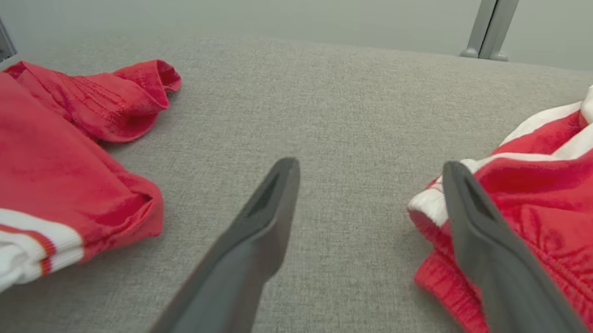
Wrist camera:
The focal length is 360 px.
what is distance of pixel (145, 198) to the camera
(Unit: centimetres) About 18.3 cm.
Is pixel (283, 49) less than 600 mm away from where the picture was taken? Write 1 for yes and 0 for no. 1
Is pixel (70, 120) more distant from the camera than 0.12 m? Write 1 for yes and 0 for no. 1
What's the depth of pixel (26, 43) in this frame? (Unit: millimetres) Around 813 mm.
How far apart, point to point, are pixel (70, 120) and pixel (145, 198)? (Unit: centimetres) I get 9.7 cm.
